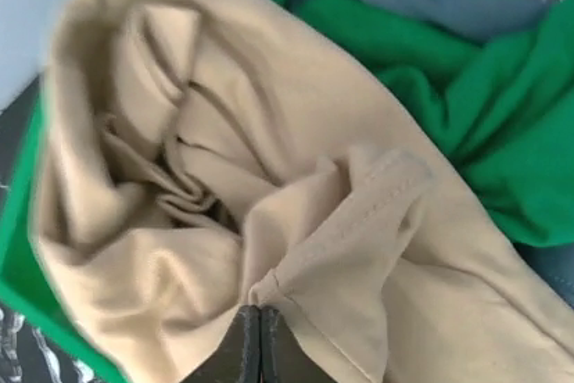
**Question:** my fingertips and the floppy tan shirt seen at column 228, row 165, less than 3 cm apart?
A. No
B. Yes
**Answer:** A

